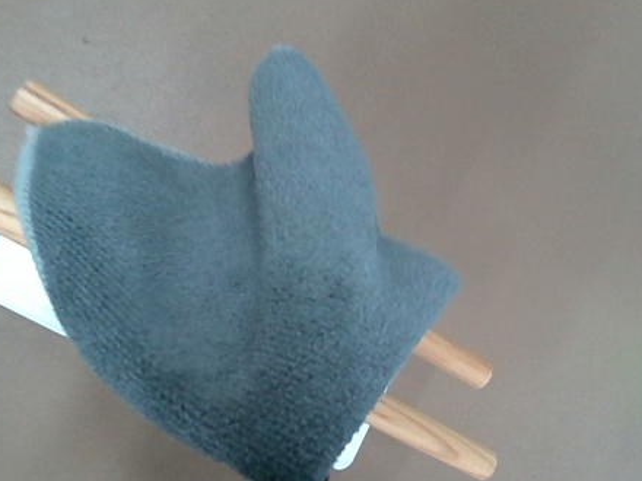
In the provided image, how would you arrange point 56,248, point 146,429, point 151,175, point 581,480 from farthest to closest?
point 581,480, point 146,429, point 151,175, point 56,248

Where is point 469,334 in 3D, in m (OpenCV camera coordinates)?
(0.102, 0.065, 0.383)

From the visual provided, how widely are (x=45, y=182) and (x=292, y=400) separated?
0.082 m

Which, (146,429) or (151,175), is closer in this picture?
(151,175)

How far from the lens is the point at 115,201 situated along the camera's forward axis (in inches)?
5.93

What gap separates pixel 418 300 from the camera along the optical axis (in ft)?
0.493

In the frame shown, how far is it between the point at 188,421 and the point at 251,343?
0.024 metres

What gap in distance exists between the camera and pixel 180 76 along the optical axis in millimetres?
324

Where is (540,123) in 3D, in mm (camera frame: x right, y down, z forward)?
(163, -87, 420)

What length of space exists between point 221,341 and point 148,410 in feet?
0.076

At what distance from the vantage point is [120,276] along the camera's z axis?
0.141m

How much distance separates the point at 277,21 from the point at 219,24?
0.036 m

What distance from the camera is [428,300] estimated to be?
0.496ft

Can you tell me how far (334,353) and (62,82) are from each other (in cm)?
24.2

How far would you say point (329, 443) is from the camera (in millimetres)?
129

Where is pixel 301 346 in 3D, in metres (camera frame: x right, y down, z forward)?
(-0.005, 0.026, 0.138)

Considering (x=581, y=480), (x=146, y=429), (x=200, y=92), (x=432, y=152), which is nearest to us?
(x=146, y=429)

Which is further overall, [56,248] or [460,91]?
[460,91]

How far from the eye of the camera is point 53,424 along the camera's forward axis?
286 millimetres

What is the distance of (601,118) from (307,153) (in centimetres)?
36.9

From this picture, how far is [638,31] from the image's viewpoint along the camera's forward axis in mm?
465

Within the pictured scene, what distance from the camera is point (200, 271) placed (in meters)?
0.151
